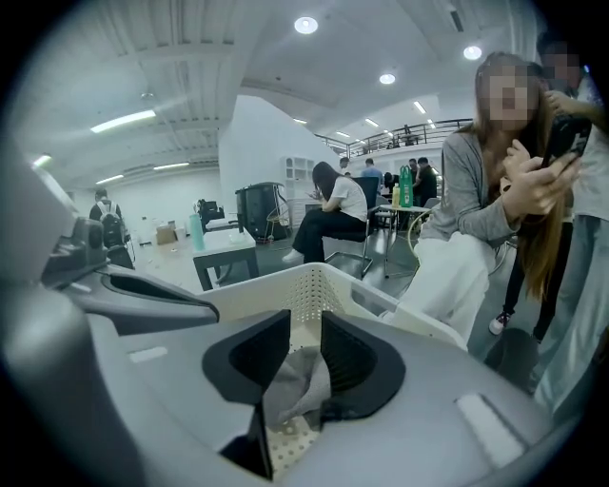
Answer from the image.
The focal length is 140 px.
Tell me how far into the scene pixel [295, 127] sits, measured from the camera. Tell me briefly.

About 3.3 metres from the camera.

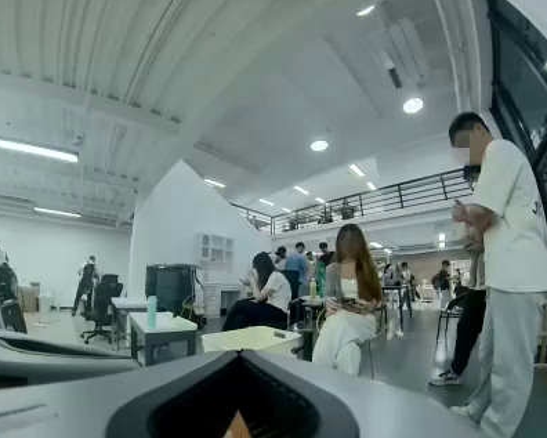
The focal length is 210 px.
Tell me how far into the scene pixel [156, 337] sits, measured from the camera. Tell me briefly.

About 1.1 metres from the camera.

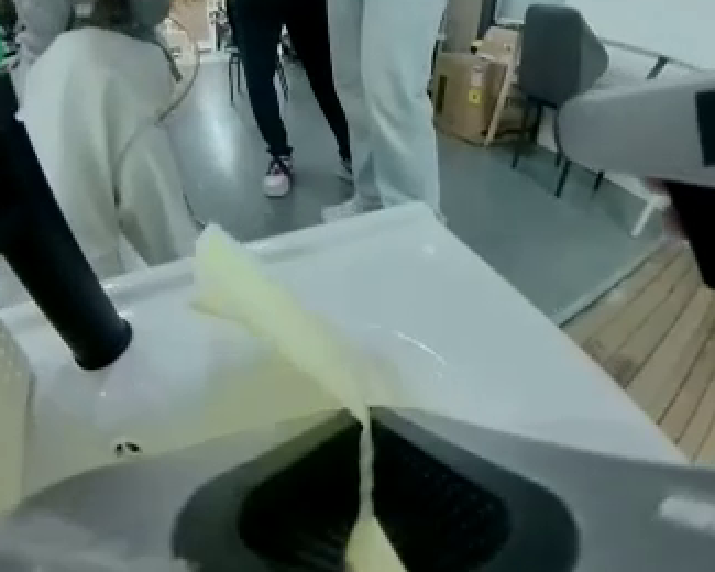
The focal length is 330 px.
Tell me how far into the scene the sink at [489, 335] sits, measured from the camera. Tell me briefly.

About 0.2 metres from the camera.

